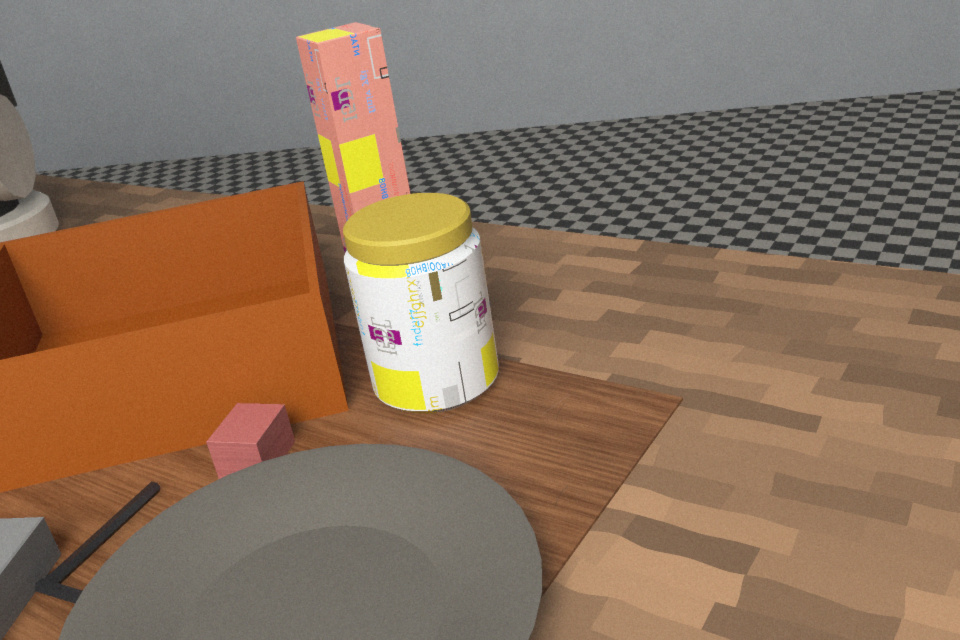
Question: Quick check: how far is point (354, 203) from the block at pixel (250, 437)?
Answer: Approximately 189 mm.

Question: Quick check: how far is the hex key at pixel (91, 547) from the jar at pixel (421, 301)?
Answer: Approximately 217 mm.

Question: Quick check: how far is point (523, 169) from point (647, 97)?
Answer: Approximately 598 mm.

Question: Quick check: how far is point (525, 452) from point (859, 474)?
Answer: Approximately 172 mm.

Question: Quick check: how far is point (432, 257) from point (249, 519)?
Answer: Approximately 169 mm.

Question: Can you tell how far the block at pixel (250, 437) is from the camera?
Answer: 509 mm, roughly.

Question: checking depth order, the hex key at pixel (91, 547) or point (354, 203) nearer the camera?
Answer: The hex key at pixel (91, 547) is closer to the camera.

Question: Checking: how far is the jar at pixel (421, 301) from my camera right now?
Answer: Maybe 512 mm.

